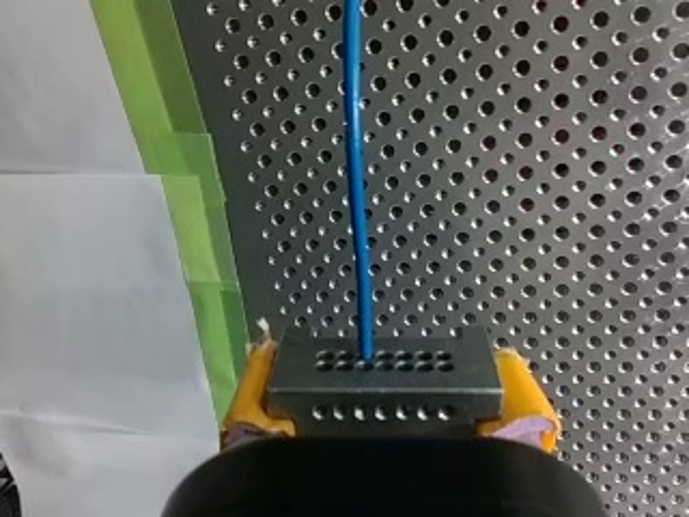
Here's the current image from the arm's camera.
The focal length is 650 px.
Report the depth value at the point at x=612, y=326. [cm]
41.8 centimeters.
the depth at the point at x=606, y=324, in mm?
413 millimeters.
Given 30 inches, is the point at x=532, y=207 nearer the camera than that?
Yes.
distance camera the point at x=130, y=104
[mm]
418 millimeters.
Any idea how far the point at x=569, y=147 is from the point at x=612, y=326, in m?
0.128 meters.
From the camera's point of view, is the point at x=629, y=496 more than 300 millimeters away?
Yes.
